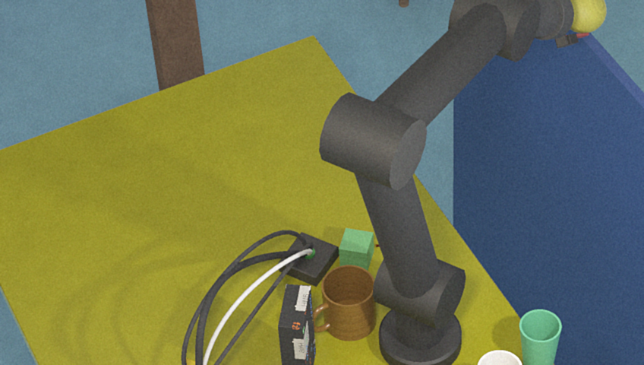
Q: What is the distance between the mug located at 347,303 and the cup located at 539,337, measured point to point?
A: Roughly 0.33 meters.
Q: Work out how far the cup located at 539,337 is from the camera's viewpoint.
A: Roughly 2.96 meters.
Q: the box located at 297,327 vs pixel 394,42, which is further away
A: Pixel 394,42.
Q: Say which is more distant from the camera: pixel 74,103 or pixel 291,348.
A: Pixel 74,103.
